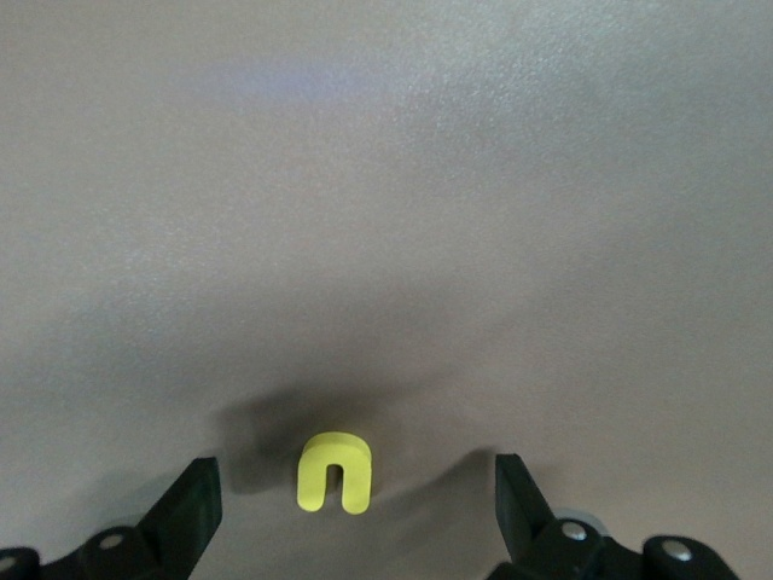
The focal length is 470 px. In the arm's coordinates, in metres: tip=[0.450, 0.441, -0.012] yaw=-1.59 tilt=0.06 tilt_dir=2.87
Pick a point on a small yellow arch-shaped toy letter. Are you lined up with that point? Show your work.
Small yellow arch-shaped toy letter: pixel (326, 450)
Going straight down, the gripper lands at: (358, 462)
Offset right in the picture ~ -0.008 m
Offset up in the picture ~ 0.014 m
Picture right, in the arm's axes = (cos(yaw), sin(yaw)) = (cos(-1.59), sin(-1.59)) = (-0.019, -1.000)
Picture up, in the arm's axes = (-sin(yaw), cos(yaw)) = (1.000, -0.019)
Move = offset right * picture right + offset up * picture up = -0.008 * (-0.019, -1.000) + 0.014 * (1.000, -0.019) = (0.014, 0.008) m
New position = tip + move = (0.450, 0.441) + (0.014, 0.008) = (0.464, 0.449) m
Length of the move = sqrt(0.014**2 + 0.008**2) = 0.016 m
Lined up (within 0.02 m)? 0.016 < 0.02, so yes
